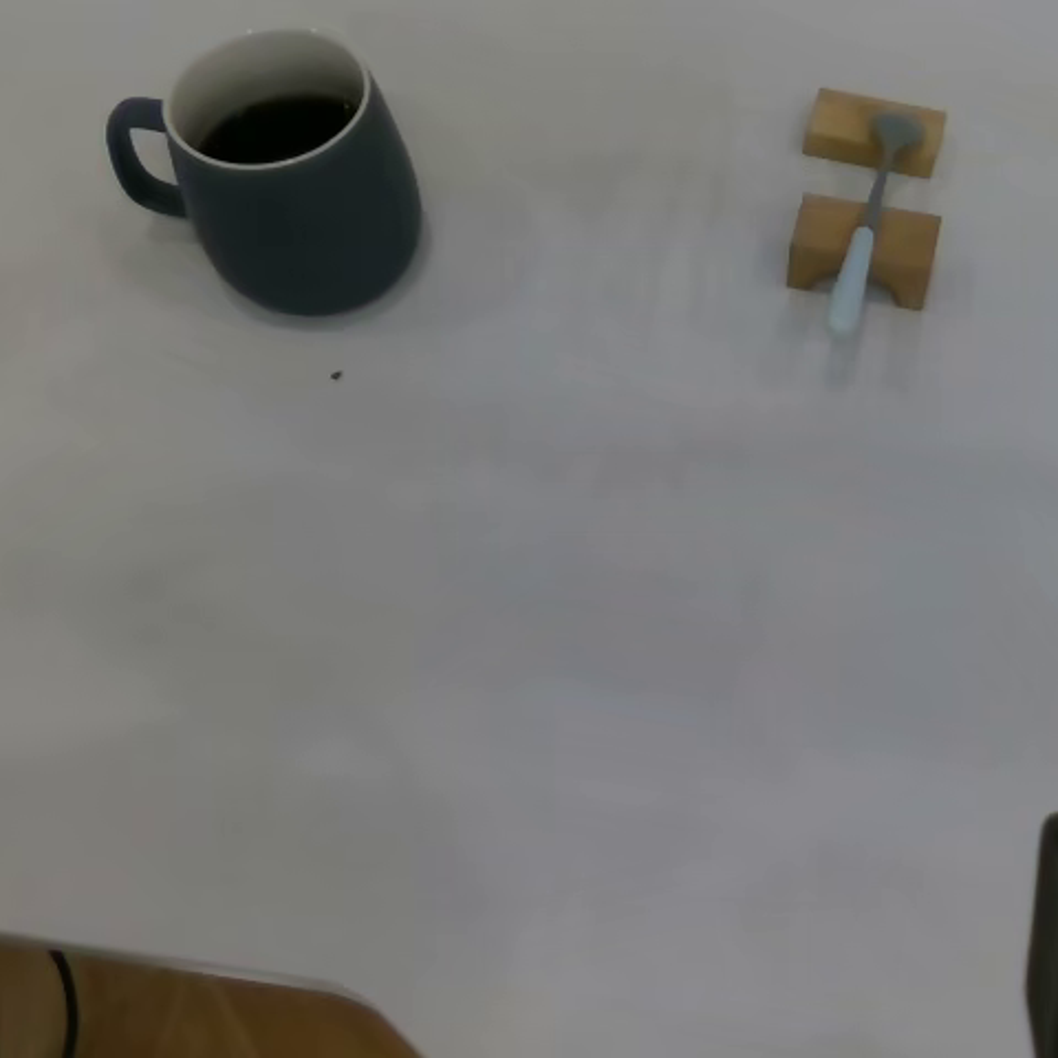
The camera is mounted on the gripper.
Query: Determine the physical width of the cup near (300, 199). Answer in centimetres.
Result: I'd put it at 9.1 cm.
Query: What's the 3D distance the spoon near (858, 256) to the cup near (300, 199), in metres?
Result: My estimate is 0.221 m.
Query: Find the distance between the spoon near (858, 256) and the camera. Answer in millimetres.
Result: About 549 mm.
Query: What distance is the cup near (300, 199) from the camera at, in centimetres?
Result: About 52.1 cm.
